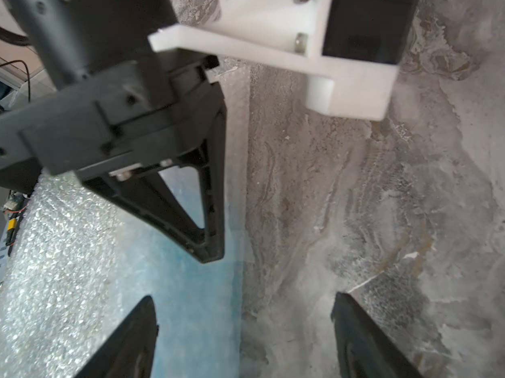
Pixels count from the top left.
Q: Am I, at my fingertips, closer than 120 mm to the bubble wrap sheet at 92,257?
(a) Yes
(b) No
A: b
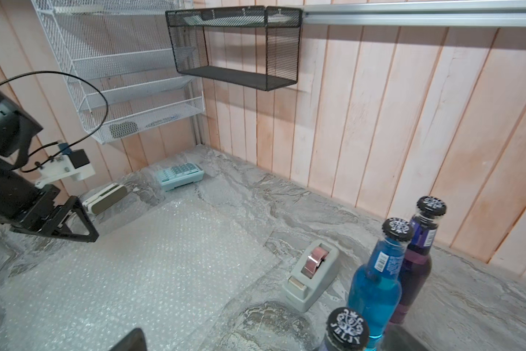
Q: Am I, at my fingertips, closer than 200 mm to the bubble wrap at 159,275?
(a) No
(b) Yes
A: a
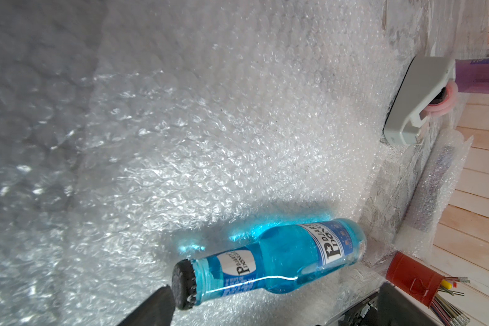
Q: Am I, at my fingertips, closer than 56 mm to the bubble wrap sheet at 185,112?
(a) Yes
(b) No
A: b
